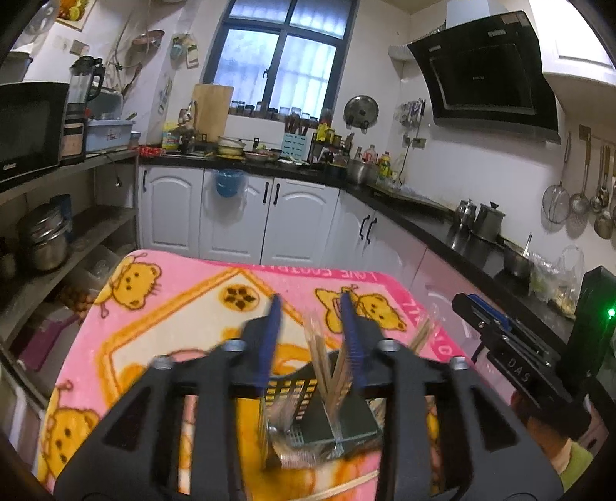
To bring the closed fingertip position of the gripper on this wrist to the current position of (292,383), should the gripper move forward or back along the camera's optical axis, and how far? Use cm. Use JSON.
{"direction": "forward", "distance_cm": 8.3}

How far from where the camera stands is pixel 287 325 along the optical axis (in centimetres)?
44.7

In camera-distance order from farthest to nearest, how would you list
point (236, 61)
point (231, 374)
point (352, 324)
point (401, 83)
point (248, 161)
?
point (401, 83), point (236, 61), point (248, 161), point (352, 324), point (231, 374)

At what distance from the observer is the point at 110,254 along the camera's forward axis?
883mm

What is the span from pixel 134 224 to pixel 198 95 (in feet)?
3.524

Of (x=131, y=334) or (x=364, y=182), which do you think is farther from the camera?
(x=364, y=182)

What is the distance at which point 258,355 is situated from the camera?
0.076 metres

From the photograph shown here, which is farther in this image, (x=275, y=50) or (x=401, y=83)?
(x=401, y=83)

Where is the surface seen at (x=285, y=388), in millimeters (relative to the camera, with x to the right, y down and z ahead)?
(-23, 149, 215)

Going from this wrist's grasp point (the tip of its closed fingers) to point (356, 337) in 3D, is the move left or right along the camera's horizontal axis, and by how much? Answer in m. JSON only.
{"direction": "right", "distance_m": 0.019}

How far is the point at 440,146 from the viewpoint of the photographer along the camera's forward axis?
1.302 meters

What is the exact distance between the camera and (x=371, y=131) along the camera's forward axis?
72.06 inches

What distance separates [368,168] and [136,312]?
4.712 ft

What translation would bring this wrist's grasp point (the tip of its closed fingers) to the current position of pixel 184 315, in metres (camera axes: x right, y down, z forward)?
(-0.237, 0.100, 0.267)

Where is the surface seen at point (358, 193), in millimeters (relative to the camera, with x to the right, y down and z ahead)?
(264, -272, 1204)

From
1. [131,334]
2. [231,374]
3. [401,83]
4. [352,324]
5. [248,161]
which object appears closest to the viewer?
[231,374]

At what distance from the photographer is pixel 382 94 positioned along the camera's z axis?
1708mm

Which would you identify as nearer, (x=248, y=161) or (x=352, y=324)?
(x=352, y=324)

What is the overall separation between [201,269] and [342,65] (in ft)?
6.532

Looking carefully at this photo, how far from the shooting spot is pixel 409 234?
80.7 cm

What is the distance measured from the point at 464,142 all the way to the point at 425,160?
0.376 metres

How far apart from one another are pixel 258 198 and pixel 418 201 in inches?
34.78

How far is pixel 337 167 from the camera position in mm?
1626

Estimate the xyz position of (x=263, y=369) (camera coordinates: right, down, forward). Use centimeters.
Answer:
(-1.4, 4.0, 6.9)

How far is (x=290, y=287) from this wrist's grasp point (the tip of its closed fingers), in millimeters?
450

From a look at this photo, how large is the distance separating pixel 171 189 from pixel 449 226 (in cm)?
147.0

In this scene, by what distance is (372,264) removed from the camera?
1.035m
